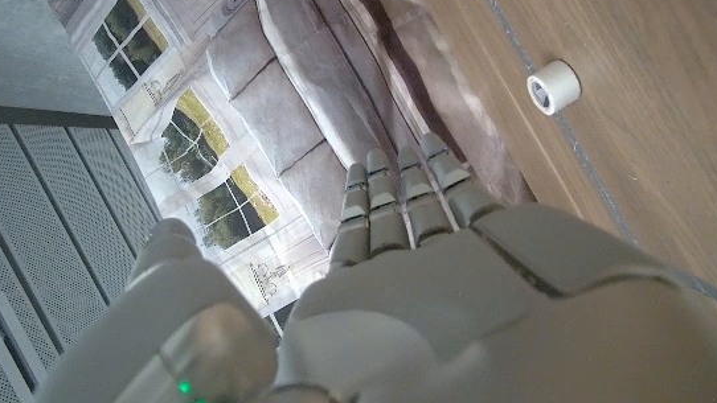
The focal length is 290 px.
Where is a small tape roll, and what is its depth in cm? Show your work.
Pixel: (553, 83)
Edges: (543, 69), (565, 106)
Span in pixels = √((565 - 543)² + (106 - 69)²) = 43 px
Physical span ≈ 3.8 cm
Distance from the camera = focal length × physical span / span in pixels = 290 × 3.8 / 43 = 25.6 cm
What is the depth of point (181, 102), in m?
0.68
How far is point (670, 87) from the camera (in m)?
0.18
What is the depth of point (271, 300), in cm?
74.5
